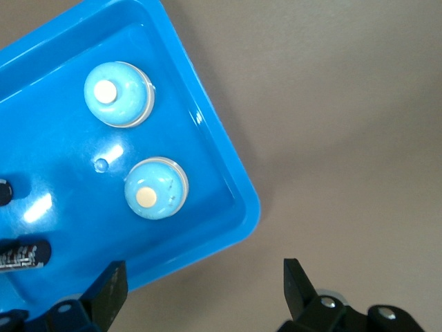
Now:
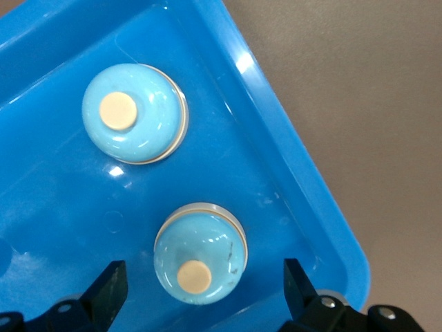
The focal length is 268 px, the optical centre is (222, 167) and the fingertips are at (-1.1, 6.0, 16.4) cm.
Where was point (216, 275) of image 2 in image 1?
[160, 198]
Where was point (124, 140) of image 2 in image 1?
[109, 110]
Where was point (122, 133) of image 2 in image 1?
[107, 105]
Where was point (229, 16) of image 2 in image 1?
[178, 38]
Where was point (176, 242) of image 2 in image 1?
[138, 177]
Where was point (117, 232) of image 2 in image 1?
[103, 173]
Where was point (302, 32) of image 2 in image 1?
[232, 47]
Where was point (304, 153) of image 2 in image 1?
[221, 126]
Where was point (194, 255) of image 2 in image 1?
[148, 184]
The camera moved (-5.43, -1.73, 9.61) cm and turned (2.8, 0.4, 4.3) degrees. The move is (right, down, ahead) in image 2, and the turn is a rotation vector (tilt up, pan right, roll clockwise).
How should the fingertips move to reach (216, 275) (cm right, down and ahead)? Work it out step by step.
Same point in image 1: (160, 198)
Lens distortion: small
Without the rotation = (160, 198) rotated by (-2.8, -0.4, -4.3) degrees = (161, 216)
Parallax in y = 216 - 275 = -59 px
Pixels from centre = 216 - 167 = 49 px
Depth = (focal length * move down - pixels from centre * move ahead) / parallax = (268 * (-1.73) - 49 * 9.61) / (-59) = (-463.64 - 470.89) / (-59) = -934.53 / (-59) = 15.8 cm
Right of the camera = (x - centre x) * depth / focal length = (216 - 222) * 15.8 / 268 = -0.4 cm
Down from the camera = (y - centre y) * depth / focal length = (275 - 167) * 15.8 / 268 = 6.4 cm
From the fingertips = (right, down, depth) - fingertips = (-0.4, 6.4, 15.8) - (-1.1, 6.0, 16.4) = (0.7, 0.4, -0.6) cm
Would the fingertips close on that exact spot? yes
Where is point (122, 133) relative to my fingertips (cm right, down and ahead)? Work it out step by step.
Same point in image 1: (107, 105)
Lens distortion: small
Without the rotation = (107, 105) rotated by (-2.8, -0.4, -4.3) degrees = (102, 127)
Parallax in x = 102 - 122 = -20 px
Pixels from centre = 102 - 222 = -120 px
Depth = (focal length * move right - pixels from centre * move ahead) / parallax = (268 * (-5.43) - (-120) * 9.61) / (-20) = (-1455.24 - (-1153.2)) / (-20) = -302.04 / (-20) = 15.1 cm
Right of the camera = (x - centre x) * depth / focal length = (122 - 222) * 15.1 / 268 = -5.6 cm
Down from the camera = (y - centre y) * depth / focal length = (133 - 167) * 15.1 / 268 = -1.9 cm
From the fingertips = (right, down, depth) - fingertips = (-5.6, -1.9, 15.1) - (-1.1, 6.0, 16.4) = (-4.5, -7.9, -1.3) cm
Would the fingertips close on that exact spot? no
